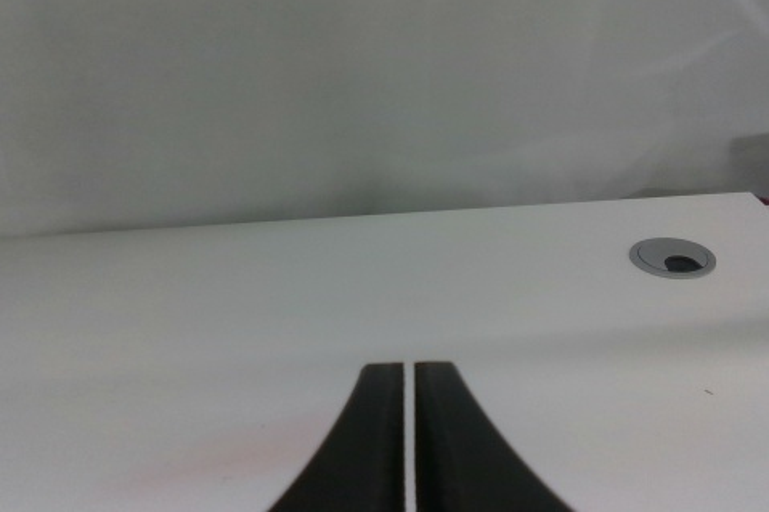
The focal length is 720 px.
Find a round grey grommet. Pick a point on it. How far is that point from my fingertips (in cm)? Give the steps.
Where the fingertips would meet: at (419, 422), depth ≈ 11.9 cm
Round grey grommet: at (671, 257), depth ≈ 50.8 cm
Forward = object depth − fingertip depth = 50.8 − 11.9 = 38.9 cm
Right of the fingertips ≈ 20.0 cm
Down from the fingertips ≈ -1.1 cm
Straight-line distance = √(forward² + right² + down²) = √(38.9² + 20.0² + (-1.1)²) = 43.8 cm
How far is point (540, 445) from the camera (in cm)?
35.2
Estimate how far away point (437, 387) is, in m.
0.105
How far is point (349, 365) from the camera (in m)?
0.419
